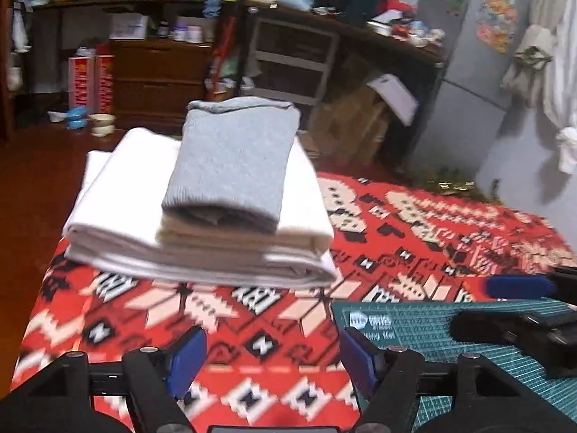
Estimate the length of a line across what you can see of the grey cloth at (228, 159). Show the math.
Real span ≈ 9.3 cm
Endpoints: (180, 149), (285, 171)
Apparent span = √((285 − 180)² + (171 − 149)²) = 107 px
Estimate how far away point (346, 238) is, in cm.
40.3
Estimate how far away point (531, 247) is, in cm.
52.4
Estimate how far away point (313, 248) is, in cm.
29.5
